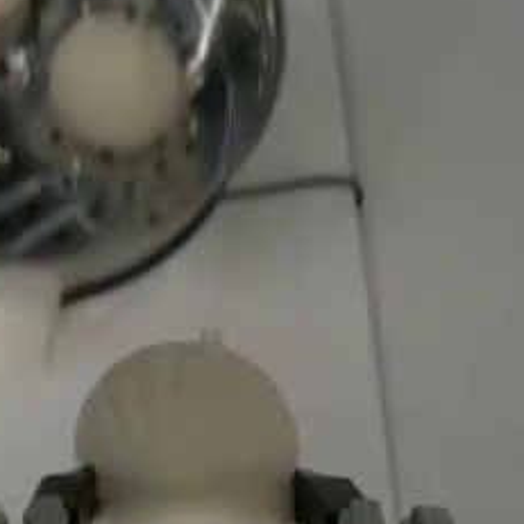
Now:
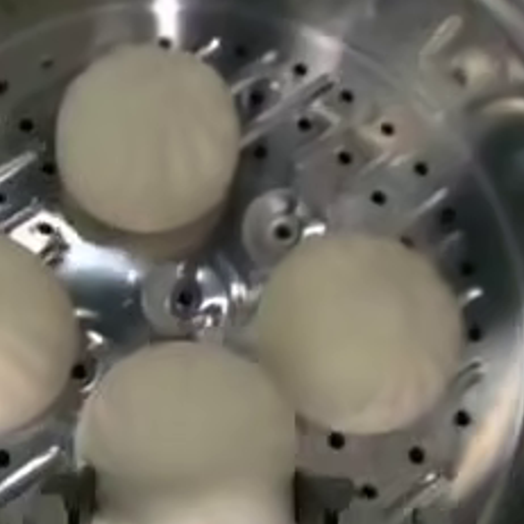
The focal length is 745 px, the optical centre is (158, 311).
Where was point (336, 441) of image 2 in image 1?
[107, 156]
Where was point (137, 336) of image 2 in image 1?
out of view
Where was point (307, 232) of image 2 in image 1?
[83, 27]
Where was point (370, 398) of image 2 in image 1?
[123, 105]
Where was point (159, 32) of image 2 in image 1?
out of view
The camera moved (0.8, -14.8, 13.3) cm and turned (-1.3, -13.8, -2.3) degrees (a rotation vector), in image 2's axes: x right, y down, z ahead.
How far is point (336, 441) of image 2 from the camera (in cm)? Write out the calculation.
In image 1: (107, 156)
Lens distortion: small
With the camera's turn undone = (107, 156) rotated by (1.3, 13.8, 2.3) degrees = (295, 138)
Disparity in y = 138 − 441 = -303 px
Pixels from centre = 138 − 311 = -173 px
Depth = (focal length × move down − pixels from centre × move ahead) ÷ disparity = (745 × (-14.8) − (-173) × 13.3) ÷ (-303) = (-11026 − (-2300.9)) ÷ (-303) = -8725.1 ÷ (-303) = 28.8 cm
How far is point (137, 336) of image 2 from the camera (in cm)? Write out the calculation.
In image 1: out of view, so can't triangulate
Depth by eye ≈ 29.7 cm
